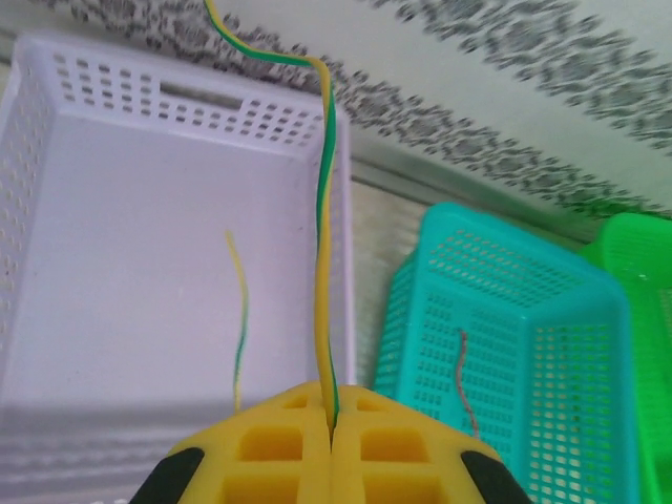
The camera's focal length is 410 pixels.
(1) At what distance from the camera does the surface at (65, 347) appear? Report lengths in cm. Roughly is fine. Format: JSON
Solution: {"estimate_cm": 32}
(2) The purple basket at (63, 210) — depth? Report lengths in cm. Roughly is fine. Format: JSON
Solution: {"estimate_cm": 34}
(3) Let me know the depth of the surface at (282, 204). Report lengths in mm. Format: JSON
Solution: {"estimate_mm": 418}
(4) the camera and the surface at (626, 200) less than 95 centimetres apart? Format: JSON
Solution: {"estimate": true}
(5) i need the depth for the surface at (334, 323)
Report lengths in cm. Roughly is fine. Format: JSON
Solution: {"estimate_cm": 34}
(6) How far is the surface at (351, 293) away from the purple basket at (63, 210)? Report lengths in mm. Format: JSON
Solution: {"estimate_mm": 247}
